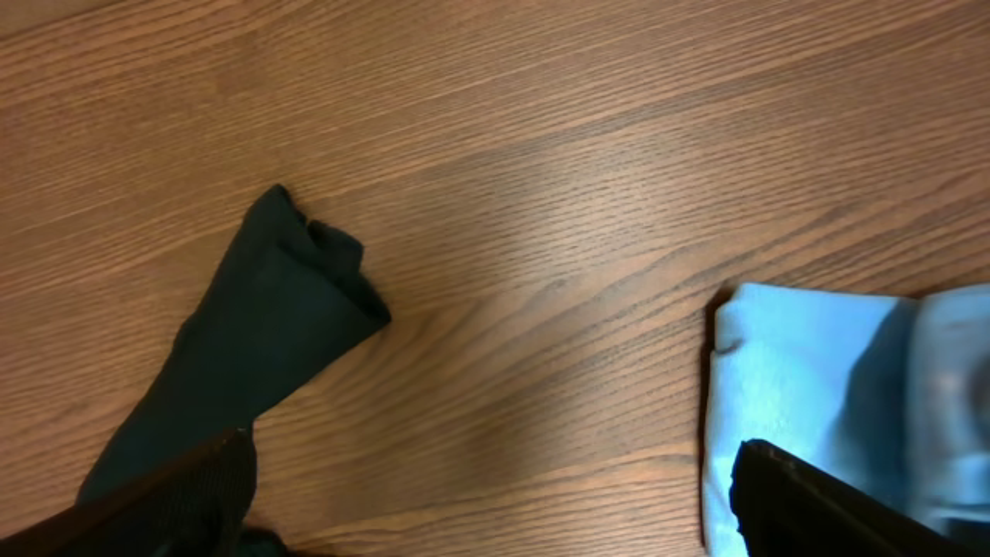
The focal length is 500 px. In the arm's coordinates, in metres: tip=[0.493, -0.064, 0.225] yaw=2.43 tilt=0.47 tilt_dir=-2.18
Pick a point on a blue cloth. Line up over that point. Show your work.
Blue cloth: pixel (809, 358)
Going straight down, the gripper lands at: (513, 335)
Gap right in the image ≈ 0.172 m
Gap up in the image ≈ -0.008 m
Image right, in the arm's axes = (cos(yaw), sin(yaw)) = (cos(2.43), sin(2.43)) = (-0.757, 0.653)
Image up, in the arm's axes = (-sin(yaw), cos(yaw)) = (-0.653, -0.757)
Move = gap right × image right + gap up × image up = 0.172 × (-0.757, 0.653) + (-0.008) × (-0.653, -0.757) = (-0.125, 0.118) m
Target = tip + move = (0.493, -0.064) + (-0.125, 0.118) = (0.368, 0.054) m
Distance to move = √((-0.125)² + 0.118²) = 0.172 m
Lined up to begin with (within 0.02 m)? 0.172 ≥ 0.02, so no
